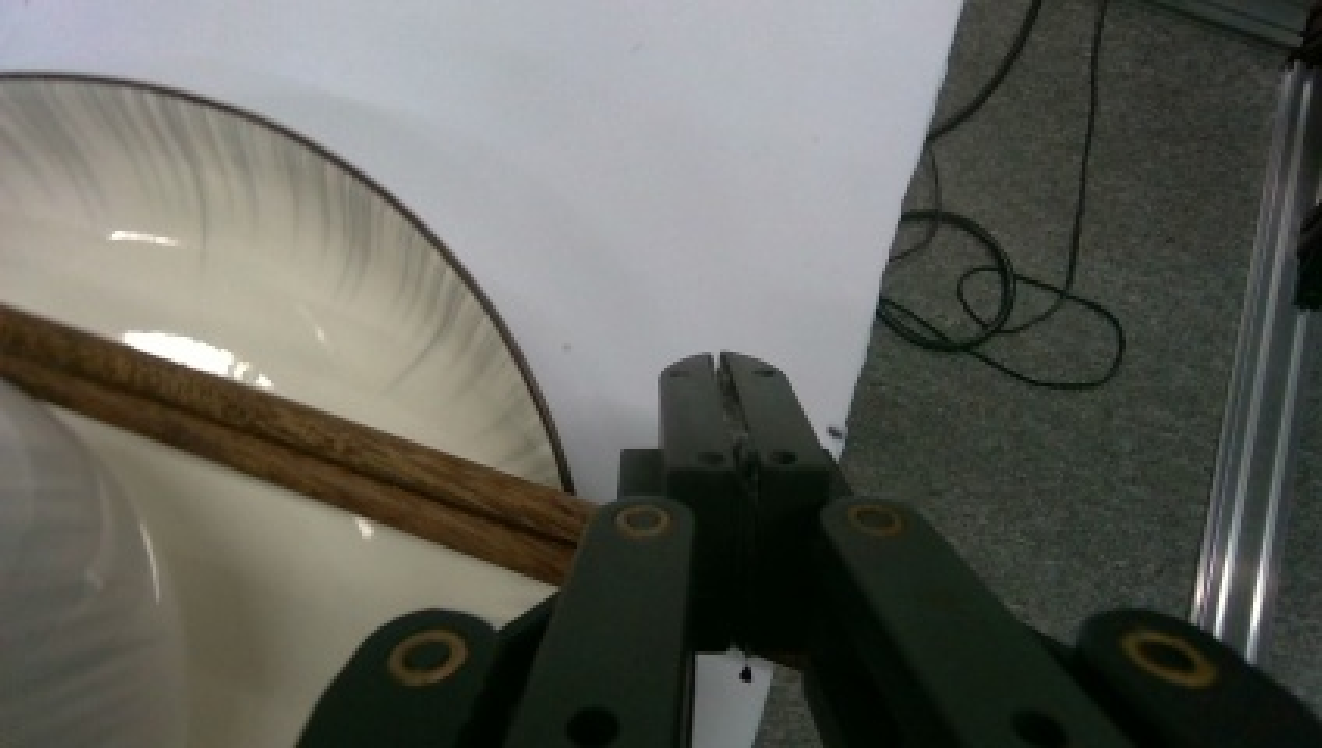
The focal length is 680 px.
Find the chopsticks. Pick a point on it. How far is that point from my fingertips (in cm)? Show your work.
Where the fingertips would meet: at (712, 425), depth ≈ 11.2 cm
Chopsticks: at (282, 434), depth ≈ 11.5 cm
Ahead = object depth - fingertip depth = 11.5 - 11.2 = 0.3 cm
Right of the fingertips ≈ -7.3 cm
Down from the fingertips ≈ 0.2 cm
Distance = √(ahead² + right² + down²) = √(0.3² + (-7.3)² + 0.2²) = 7.3 cm
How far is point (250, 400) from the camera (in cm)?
11.5
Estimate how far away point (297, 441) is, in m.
0.115
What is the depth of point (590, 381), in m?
0.140
